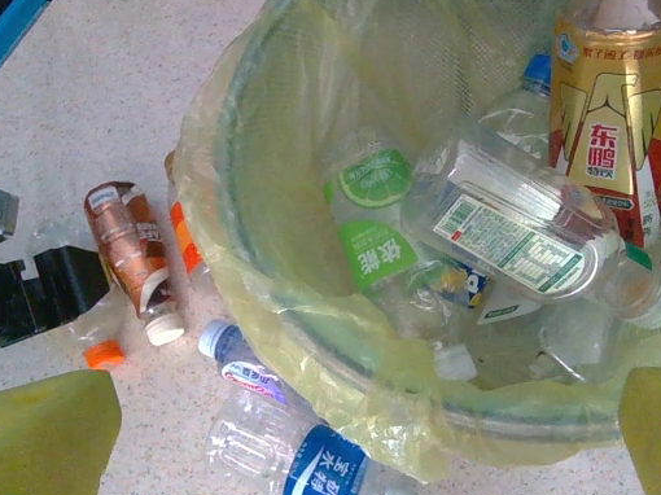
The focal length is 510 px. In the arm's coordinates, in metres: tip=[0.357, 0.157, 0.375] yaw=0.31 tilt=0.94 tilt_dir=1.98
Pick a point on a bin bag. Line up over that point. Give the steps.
Bin bag: pixel (390, 425)
Spot straight below the gripper: (399, 423)
Offset right in the picture ≈ -0.003 m
Offset up in the picture ≈ 0.000 m
Picture right, in the arm's axes = (cos(yaw), sin(yaw)) = (cos(0.31), sin(0.31)) = (0.952, 0.305)
Picture up, in the arm's axes = (-sin(yaw), cos(yaw)) = (-0.305, 0.952)
Move = offset right · picture right + offset up · picture up = -0.003 · (0.952, 0.305) + 0.000 · (-0.305, 0.952) = (-0.003, -0.001) m
Target = tip + move = (0.357, 0.157) + (-0.003, -0.001) = (0.354, 0.156) m
Distance to move = √((-0.003)² + (-0.001)²) = 0.003 m
Already lined up (within 0.02 m)? 0.003 < 0.02, so yes
